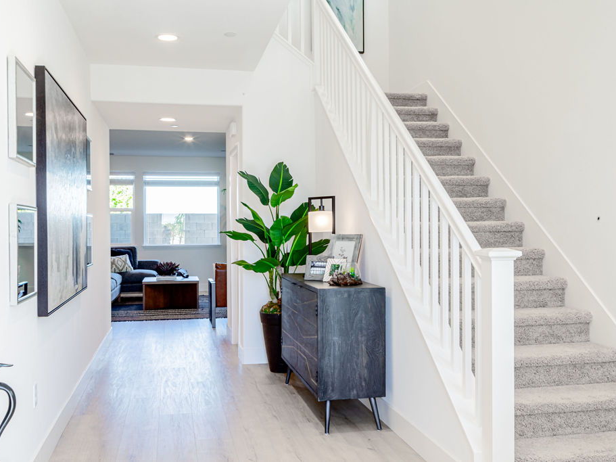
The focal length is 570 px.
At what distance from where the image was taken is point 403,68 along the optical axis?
6.43 meters

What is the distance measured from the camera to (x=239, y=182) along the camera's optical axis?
555 centimetres

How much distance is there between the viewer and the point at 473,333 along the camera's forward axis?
326cm

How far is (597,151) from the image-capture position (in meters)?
3.27

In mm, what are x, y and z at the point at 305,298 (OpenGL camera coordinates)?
(-14, -452, -3822)

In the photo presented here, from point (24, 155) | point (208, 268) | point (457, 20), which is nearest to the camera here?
point (24, 155)

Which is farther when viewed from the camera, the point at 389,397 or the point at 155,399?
the point at 155,399

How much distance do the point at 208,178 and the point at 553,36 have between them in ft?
29.0

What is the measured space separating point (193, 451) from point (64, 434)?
34.7 inches

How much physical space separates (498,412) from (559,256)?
1.63 m

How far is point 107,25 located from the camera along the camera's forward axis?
3.97m

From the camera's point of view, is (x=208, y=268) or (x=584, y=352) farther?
(x=208, y=268)

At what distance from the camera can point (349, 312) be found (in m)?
3.47

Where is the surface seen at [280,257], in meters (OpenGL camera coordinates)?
(-0.24, -0.23, -5.02)

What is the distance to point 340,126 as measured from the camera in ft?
15.1

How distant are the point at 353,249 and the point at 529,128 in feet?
4.78

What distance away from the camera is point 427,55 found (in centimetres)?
577

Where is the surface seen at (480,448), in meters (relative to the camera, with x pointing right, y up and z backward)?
(0.75, -0.95, -2.49)

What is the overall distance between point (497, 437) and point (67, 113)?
2.98 metres

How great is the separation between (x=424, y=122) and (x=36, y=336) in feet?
12.0

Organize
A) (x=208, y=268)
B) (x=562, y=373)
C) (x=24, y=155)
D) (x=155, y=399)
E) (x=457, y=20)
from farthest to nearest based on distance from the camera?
(x=208, y=268) → (x=457, y=20) → (x=155, y=399) → (x=562, y=373) → (x=24, y=155)

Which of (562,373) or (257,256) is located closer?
(562,373)

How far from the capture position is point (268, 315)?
4896 millimetres
